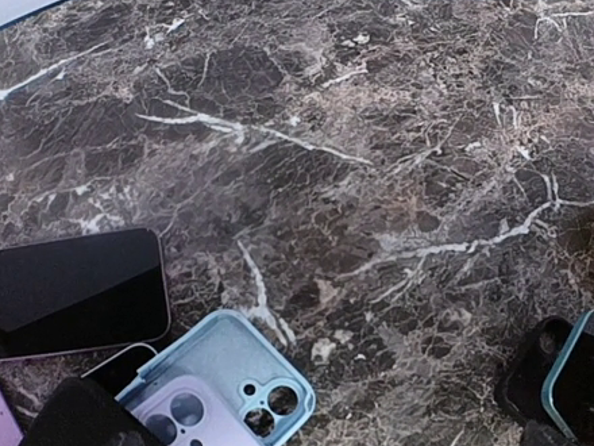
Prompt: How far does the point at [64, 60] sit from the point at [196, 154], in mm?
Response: 154 mm

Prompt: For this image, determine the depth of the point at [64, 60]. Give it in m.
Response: 0.333 m

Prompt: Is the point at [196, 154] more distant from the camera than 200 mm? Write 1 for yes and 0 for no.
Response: 1

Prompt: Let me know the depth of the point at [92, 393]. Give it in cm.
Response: 19.3 cm

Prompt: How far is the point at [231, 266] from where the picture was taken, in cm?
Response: 27.7 cm

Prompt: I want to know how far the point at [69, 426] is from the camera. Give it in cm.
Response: 18.9 cm

